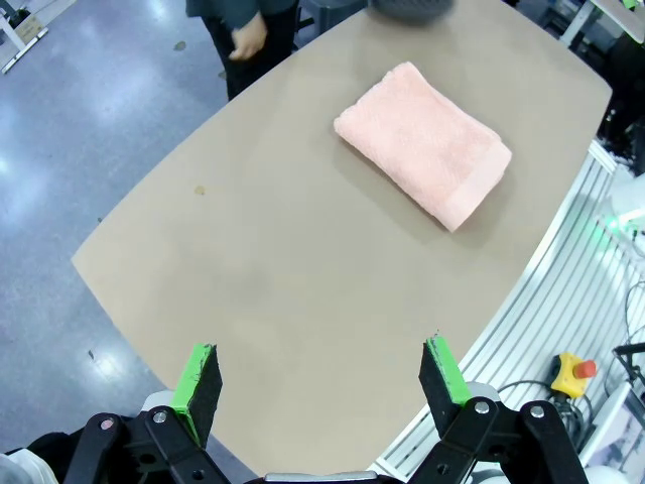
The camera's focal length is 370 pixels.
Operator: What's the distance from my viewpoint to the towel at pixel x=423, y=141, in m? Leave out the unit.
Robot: 0.548
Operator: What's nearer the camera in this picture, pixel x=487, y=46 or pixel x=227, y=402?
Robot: pixel x=227, y=402
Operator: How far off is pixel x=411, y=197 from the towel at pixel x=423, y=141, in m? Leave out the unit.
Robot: 0.091
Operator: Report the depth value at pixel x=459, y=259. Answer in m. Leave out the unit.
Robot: 0.562
